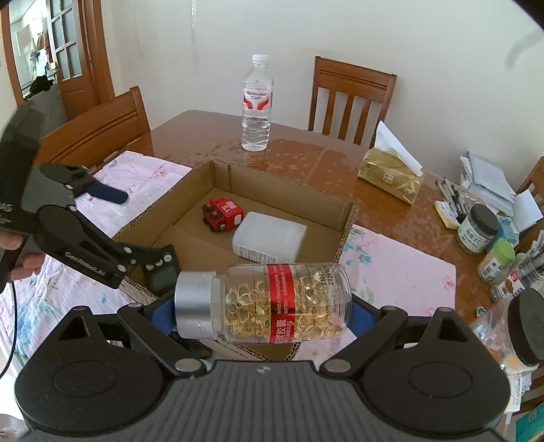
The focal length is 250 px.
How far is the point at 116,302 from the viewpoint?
0.984 ft

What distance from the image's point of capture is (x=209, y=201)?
420 mm

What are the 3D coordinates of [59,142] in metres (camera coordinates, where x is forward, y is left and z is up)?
(0.458, 0.519, 0.230)

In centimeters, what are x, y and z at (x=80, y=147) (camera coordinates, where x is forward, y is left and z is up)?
(51.8, 49.0, 23.1)

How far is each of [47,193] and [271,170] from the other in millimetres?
416

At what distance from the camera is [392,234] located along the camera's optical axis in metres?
0.40

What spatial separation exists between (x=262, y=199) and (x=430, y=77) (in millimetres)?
1075

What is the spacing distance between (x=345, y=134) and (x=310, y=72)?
0.36 m

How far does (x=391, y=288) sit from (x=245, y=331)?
293 mm

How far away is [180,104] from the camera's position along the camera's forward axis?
1.50 meters

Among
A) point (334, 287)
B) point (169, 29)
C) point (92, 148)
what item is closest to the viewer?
point (334, 287)

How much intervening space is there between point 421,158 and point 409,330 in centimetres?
133.9

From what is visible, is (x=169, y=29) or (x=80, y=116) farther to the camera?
(x=169, y=29)

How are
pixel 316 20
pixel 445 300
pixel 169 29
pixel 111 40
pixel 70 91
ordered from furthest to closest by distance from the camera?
pixel 70 91 → pixel 111 40 → pixel 169 29 → pixel 316 20 → pixel 445 300

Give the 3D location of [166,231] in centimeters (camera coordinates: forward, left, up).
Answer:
(36.5, 14.6, 0.3)

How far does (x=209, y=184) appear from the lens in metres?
0.43

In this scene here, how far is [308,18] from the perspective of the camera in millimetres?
853

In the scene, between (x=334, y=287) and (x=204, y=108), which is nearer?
(x=334, y=287)

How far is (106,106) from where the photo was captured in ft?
1.77

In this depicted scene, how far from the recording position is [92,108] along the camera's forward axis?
1.673ft

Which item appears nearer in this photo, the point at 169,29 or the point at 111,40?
the point at 169,29

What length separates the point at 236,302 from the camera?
112 millimetres

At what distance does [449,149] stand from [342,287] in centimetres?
132.7
